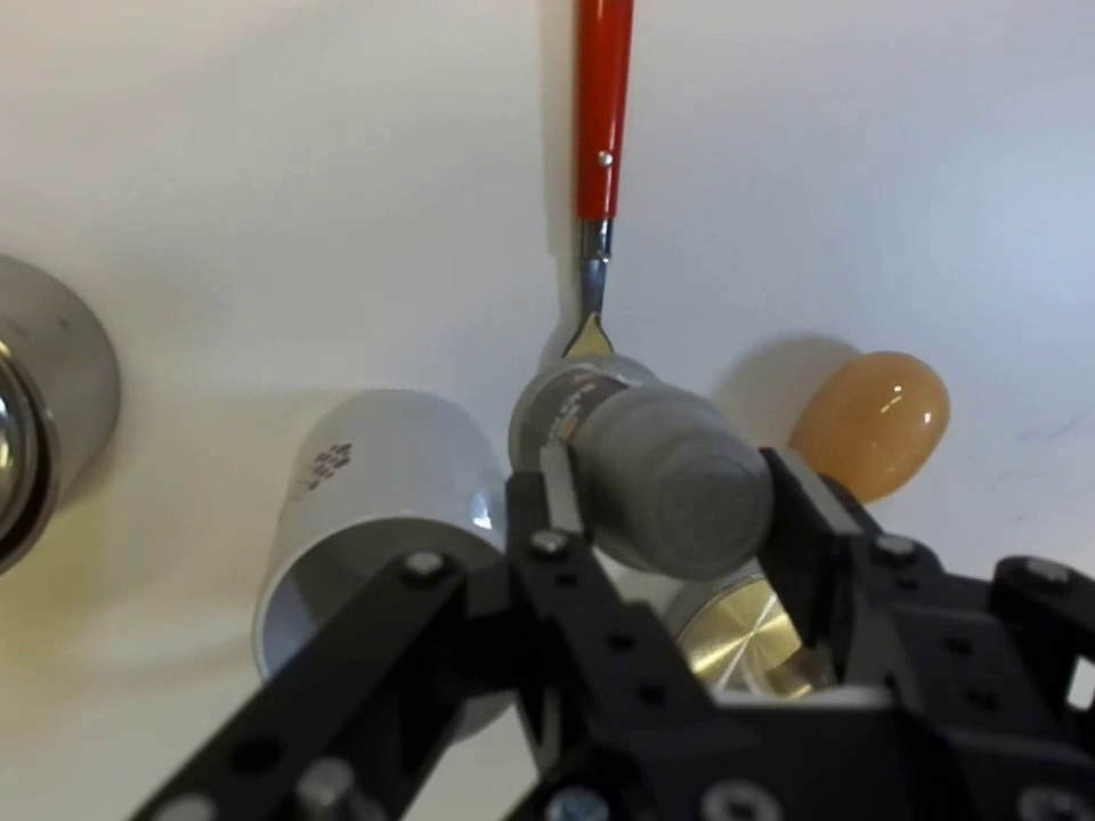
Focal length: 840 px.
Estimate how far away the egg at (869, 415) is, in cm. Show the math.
Real size ≈ 4.4 cm
Edge pixels: (824, 382), (927, 459)
Size in pixels = sqrt((927 - 824)^2 + (459 - 382)^2) = 129 px
Depth = focal length * real size / size in pixels = 840 * 4.4 / 129 = 28.7 cm
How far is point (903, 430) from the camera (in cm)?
29.6
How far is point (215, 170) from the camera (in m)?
0.277
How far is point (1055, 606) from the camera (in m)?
0.114
